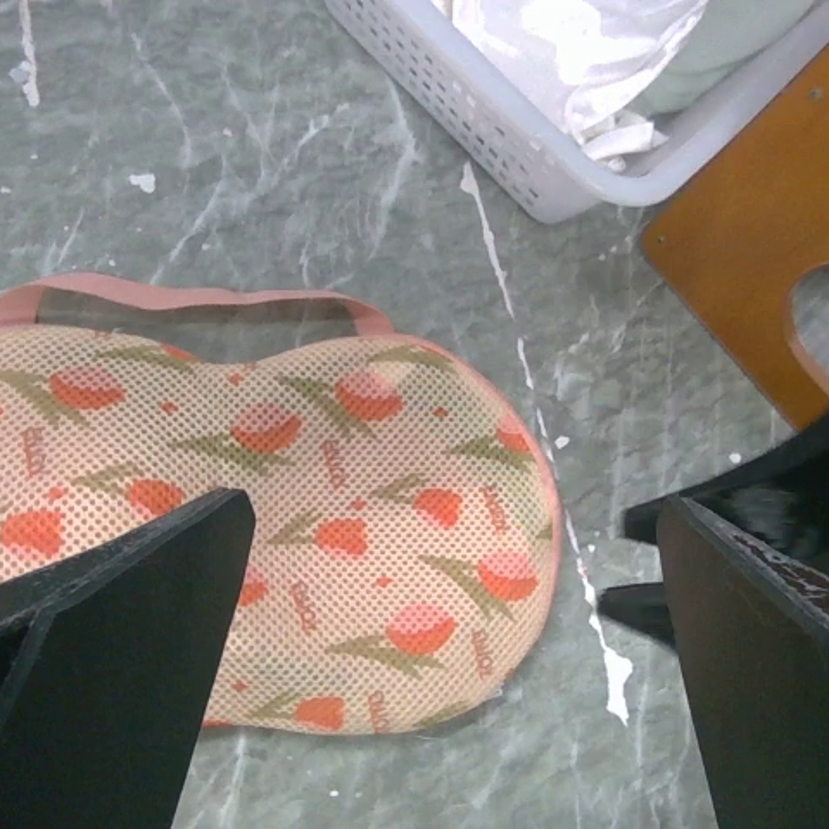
forward gap from the gripper tips along the gripper's axis to the white basket at (639, 185) (cm)	22
forward gap from the gripper tips along the gripper's axis to the pink strap at (14, 306) (cm)	18
forward gap from the gripper tips along the gripper's axis to the bag at (30, 432) (cm)	10
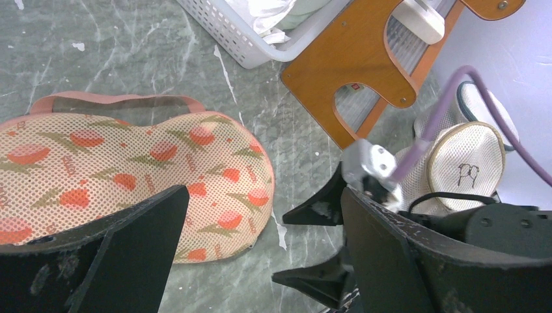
forward gap from the gripper tips along the gripper's axis to the pink strap at (43, 107) (cm)	15
forward gap from the gripper tips along the gripper's axis to the white basket at (211, 12) (cm)	30
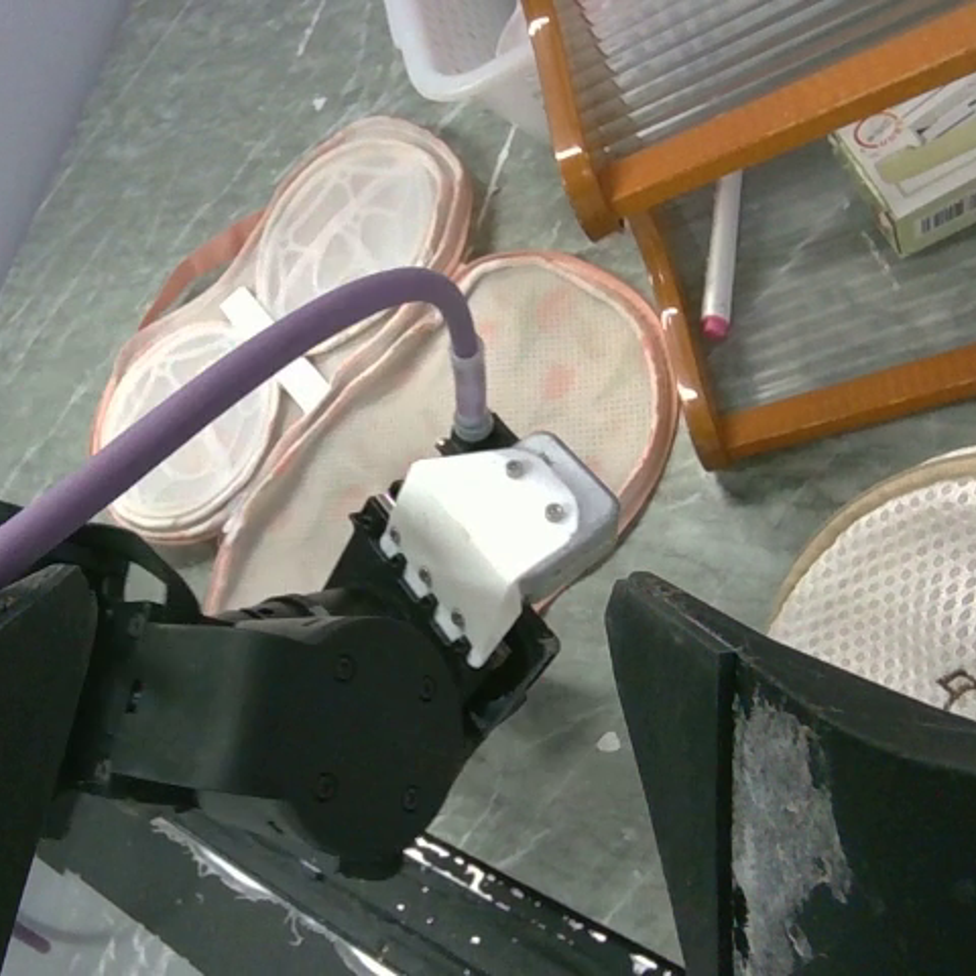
forward gap from the gripper tips along the gripper's axis to the pen at (722, 275) (cm)	26
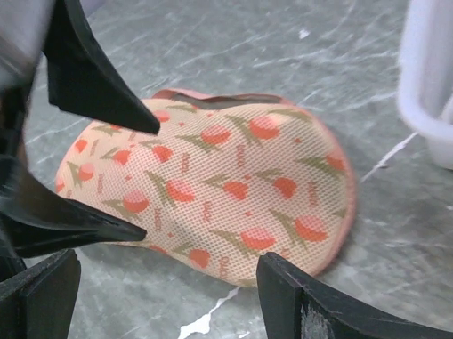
forward gap from the gripper tips along the gripper's axis to the white basket at (448, 24) (cm)	26
